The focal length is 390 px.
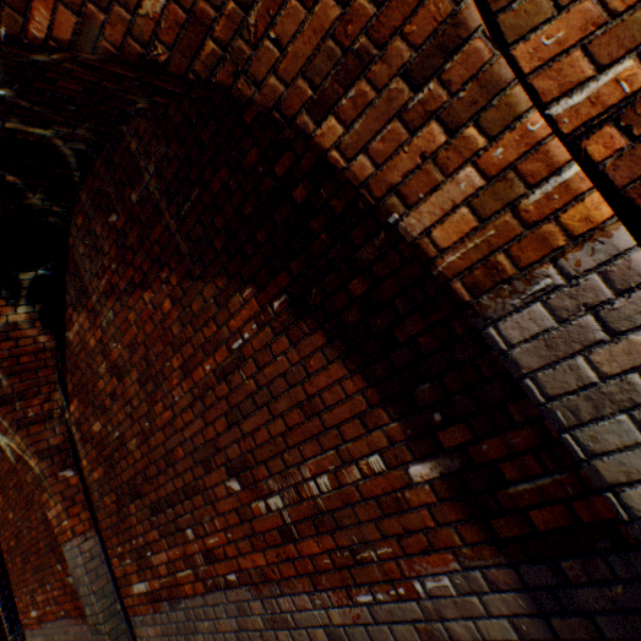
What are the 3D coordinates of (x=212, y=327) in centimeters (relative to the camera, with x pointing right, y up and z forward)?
(-70, -4, 246)

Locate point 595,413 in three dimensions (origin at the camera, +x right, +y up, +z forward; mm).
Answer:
(781, -261, 1211)

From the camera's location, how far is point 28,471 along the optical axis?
423 centimetres

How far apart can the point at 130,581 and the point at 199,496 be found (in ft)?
5.85

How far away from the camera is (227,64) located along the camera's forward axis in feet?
4.73

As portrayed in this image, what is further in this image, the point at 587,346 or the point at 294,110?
the point at 294,110

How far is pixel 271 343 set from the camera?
7.18 feet

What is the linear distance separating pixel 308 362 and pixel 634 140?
1.50 m

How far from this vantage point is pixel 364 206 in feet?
5.63

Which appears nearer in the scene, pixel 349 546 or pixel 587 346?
pixel 587 346

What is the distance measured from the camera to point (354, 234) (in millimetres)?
1769

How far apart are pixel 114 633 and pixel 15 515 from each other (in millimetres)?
3520

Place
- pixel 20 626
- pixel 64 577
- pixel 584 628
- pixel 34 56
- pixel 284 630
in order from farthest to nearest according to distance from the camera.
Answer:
pixel 20 626
pixel 64 577
pixel 284 630
pixel 34 56
pixel 584 628

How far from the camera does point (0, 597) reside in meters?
6.61

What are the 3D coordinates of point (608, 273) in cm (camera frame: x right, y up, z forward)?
(78, 13, 112)

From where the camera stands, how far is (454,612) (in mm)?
1824

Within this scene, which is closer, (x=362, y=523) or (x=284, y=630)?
(x=362, y=523)

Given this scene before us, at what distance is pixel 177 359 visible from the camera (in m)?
2.75

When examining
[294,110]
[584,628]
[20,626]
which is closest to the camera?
[294,110]

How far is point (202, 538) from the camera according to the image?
292 centimetres

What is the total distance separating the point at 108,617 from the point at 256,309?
3792 millimetres

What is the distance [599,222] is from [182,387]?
253cm

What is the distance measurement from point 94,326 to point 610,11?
3815 mm
